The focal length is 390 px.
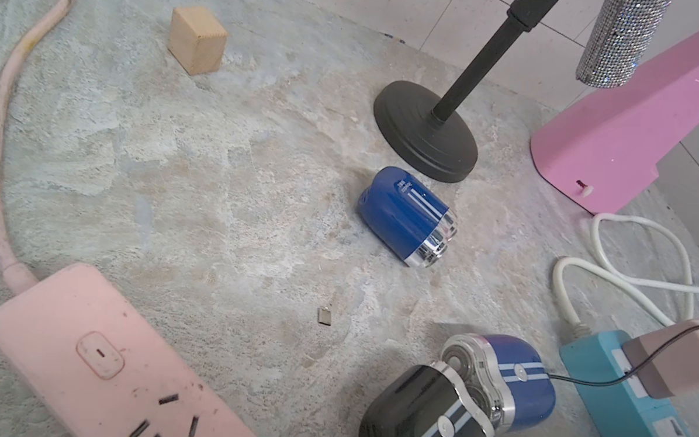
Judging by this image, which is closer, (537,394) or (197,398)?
(197,398)

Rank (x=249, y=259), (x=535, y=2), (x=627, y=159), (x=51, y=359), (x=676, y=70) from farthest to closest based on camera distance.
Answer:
(x=627, y=159)
(x=676, y=70)
(x=535, y=2)
(x=249, y=259)
(x=51, y=359)

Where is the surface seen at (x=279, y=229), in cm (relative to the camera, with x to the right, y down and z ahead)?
(-4.8, 0.8, 25.5)

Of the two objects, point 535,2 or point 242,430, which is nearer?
point 242,430

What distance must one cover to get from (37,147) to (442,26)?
1.695 feet

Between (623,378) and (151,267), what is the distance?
313 millimetres

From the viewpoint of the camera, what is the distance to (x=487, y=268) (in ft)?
1.15

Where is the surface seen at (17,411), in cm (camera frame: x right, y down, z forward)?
(-13.1, 7.1, 12.9)

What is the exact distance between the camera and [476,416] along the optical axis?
20.1 cm

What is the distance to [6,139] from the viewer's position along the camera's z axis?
190 mm

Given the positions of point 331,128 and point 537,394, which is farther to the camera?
point 331,128

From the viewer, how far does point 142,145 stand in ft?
0.77

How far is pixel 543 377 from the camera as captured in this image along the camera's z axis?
256mm

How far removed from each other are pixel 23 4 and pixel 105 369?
0.25 meters

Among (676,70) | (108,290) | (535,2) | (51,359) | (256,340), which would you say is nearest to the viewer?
(51,359)

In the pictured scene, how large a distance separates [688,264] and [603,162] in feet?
0.66

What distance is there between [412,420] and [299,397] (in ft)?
0.19

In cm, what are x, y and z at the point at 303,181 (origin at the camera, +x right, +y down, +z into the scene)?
(-3.7, -2.4, 29.4)

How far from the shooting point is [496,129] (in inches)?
20.86

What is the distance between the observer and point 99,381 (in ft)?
0.43

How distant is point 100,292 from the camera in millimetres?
150

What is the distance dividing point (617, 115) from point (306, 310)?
40.1 centimetres

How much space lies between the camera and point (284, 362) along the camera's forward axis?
0.665 feet
